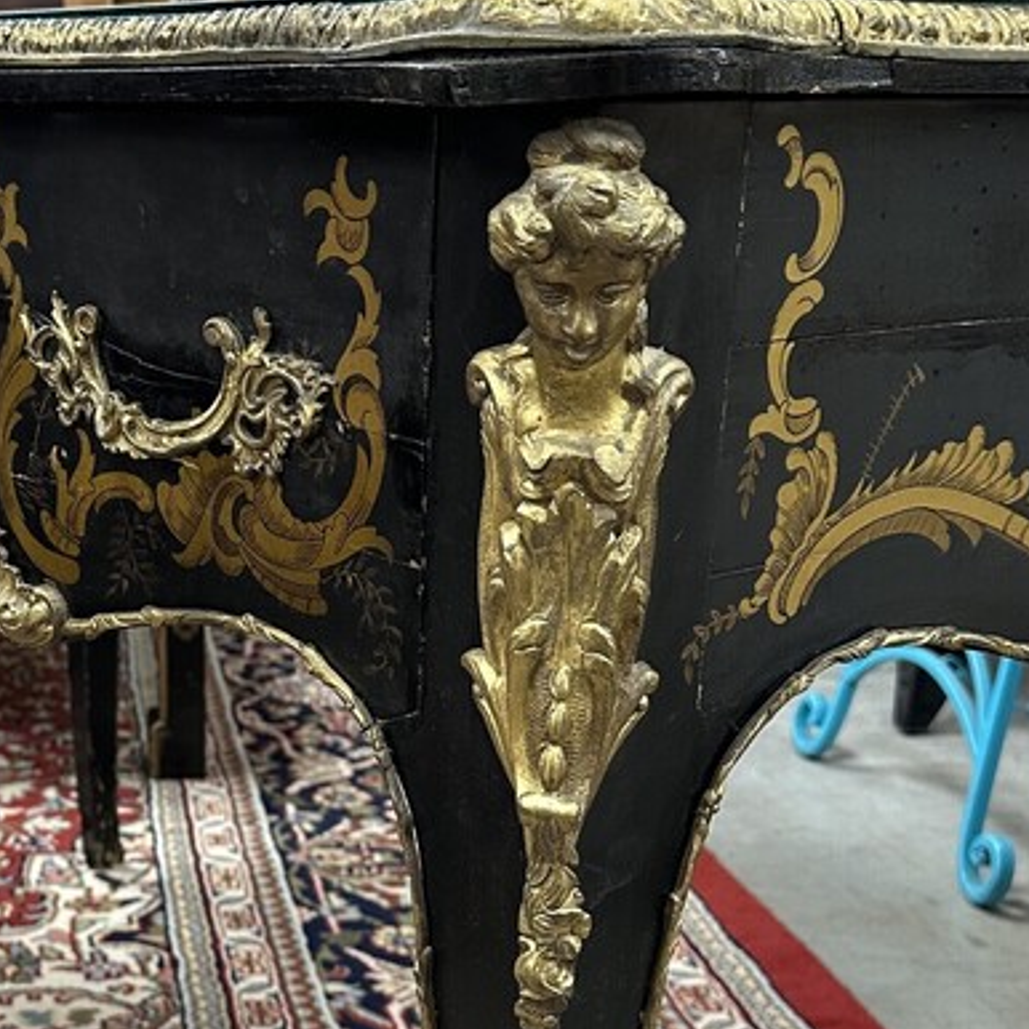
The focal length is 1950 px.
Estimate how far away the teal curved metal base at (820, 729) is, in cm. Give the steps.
Opposite edges: (973, 650), (973, 906)
Physical span ≈ 29.5 cm
Apparent span = 906 - 650 = 256 px
Depth = focal length * physical span / apparent span = 1950 * 29.5 / 256 = 224.7 cm
